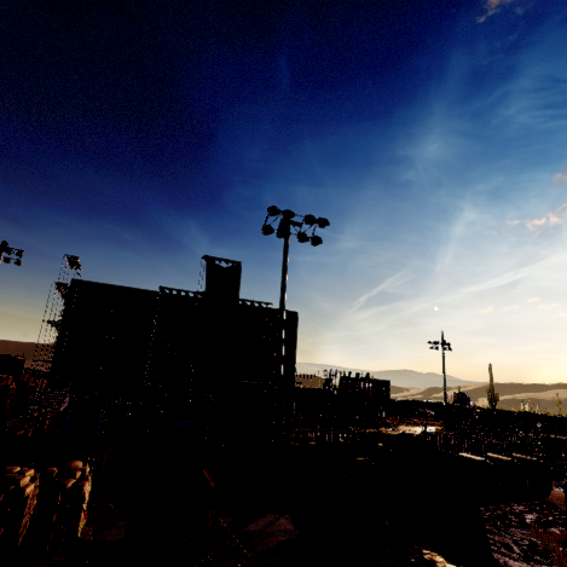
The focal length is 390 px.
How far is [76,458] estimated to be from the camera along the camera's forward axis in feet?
75.2

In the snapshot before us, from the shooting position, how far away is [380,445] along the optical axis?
11.6 metres

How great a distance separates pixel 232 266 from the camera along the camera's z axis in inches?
1612

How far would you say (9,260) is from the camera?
24.6 meters

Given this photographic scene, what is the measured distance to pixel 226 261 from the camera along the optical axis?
42069 millimetres

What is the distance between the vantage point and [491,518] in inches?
599

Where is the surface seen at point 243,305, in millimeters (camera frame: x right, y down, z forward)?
(-4565, 2168, 42690)

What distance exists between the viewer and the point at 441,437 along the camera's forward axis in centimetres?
4471

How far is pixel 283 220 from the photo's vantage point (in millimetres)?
16571

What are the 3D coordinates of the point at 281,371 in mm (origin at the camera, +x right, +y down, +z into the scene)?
(-164, 3398, 15585)

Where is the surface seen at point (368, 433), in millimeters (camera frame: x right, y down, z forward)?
(3190, 5684, 15561)

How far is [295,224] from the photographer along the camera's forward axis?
16.8 metres
